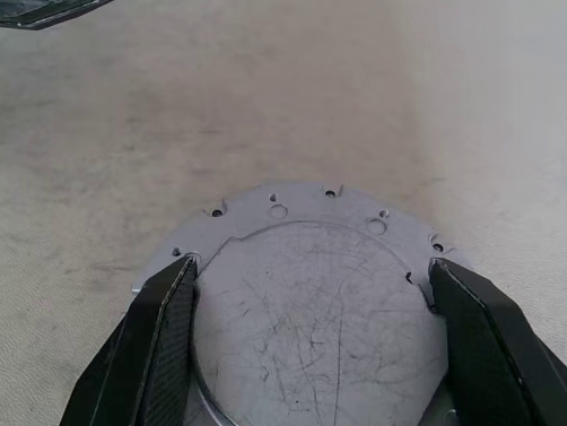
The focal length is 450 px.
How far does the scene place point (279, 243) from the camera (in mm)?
109

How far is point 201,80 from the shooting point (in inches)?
7.10

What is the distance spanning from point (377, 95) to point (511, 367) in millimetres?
126

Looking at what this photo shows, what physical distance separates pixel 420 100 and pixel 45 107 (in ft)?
0.479

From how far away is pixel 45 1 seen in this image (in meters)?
0.104

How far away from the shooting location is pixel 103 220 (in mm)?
135

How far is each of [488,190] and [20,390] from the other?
14.3 cm

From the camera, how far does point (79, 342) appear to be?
0.111m

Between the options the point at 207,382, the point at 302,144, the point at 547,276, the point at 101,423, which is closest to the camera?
the point at 101,423

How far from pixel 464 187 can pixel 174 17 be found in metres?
0.155

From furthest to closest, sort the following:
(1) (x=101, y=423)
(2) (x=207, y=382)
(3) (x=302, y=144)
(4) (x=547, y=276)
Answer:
(3) (x=302, y=144) > (4) (x=547, y=276) > (2) (x=207, y=382) > (1) (x=101, y=423)

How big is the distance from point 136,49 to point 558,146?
0.172 meters

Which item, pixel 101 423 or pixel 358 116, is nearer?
pixel 101 423

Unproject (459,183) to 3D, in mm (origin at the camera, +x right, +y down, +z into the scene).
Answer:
(57, -10, 146)

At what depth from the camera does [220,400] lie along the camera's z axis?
87mm

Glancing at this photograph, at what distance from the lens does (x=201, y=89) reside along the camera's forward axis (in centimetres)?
17.7

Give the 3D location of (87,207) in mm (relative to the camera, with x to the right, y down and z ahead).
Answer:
(-62, -2, 139)

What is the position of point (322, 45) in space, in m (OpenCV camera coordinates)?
(0.017, -0.074, 0.196)

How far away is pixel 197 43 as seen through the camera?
0.197 metres

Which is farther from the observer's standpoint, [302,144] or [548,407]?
[302,144]

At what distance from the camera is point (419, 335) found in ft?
0.312

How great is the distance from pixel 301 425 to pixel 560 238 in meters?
0.097

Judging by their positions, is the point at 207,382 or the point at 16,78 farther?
the point at 16,78
